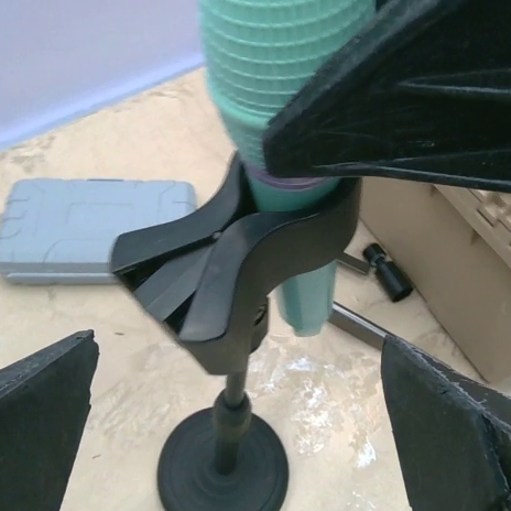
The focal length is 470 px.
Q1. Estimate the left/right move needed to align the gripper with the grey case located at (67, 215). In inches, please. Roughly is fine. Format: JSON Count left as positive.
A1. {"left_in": 8}

